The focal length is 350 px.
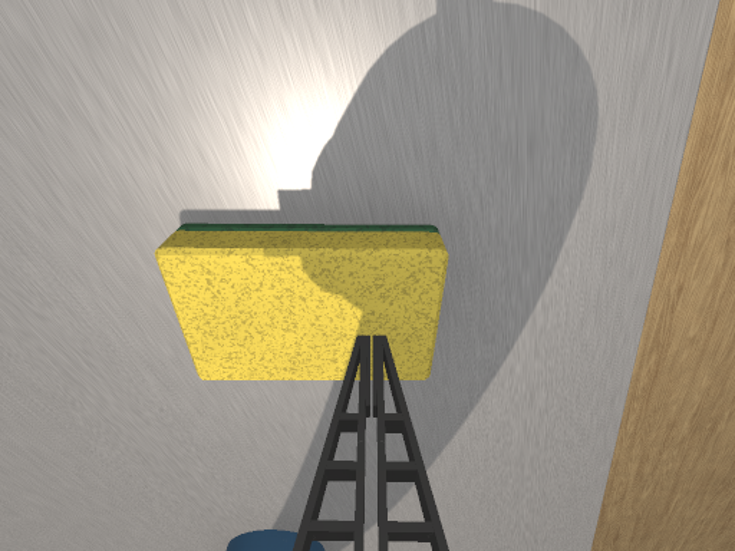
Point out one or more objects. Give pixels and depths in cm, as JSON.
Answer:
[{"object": "sponge", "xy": [303, 296], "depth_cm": 14.1}]

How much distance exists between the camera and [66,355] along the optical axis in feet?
0.62

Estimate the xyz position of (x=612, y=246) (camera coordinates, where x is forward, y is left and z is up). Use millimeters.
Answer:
(157, -109, 13)

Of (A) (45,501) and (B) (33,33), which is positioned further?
(A) (45,501)

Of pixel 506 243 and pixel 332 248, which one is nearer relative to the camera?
pixel 332 248

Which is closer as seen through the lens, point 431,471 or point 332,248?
point 332,248

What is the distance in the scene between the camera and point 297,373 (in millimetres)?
165

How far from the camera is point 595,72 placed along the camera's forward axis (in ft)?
0.40

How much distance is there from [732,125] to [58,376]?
1.35 meters

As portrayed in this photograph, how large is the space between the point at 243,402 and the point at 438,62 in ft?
0.66

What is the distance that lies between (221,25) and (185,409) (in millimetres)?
203

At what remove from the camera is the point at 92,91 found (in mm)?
122

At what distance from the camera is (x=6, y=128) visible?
0.422ft

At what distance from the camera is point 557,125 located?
130 millimetres

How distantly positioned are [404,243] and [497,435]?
0.17 m

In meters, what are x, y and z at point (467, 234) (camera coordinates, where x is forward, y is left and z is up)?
(0.154, -0.043, 0.018)

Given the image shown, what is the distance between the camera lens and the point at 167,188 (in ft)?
0.46

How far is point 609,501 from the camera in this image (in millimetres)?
1919
